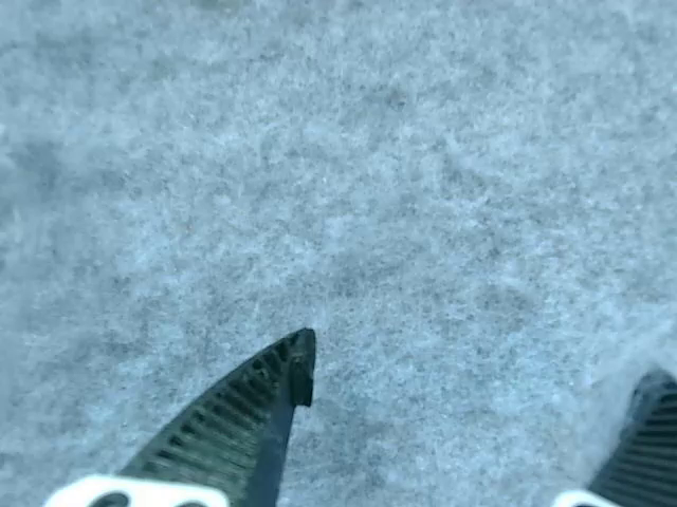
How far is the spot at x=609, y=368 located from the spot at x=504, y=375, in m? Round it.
0.03 m
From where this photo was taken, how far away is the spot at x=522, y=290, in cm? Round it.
14 cm
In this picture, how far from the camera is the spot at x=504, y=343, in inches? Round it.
5 in
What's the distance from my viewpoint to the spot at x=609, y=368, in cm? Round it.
13 cm
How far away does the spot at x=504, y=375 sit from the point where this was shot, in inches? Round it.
5 in
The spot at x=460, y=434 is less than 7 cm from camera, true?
Nope
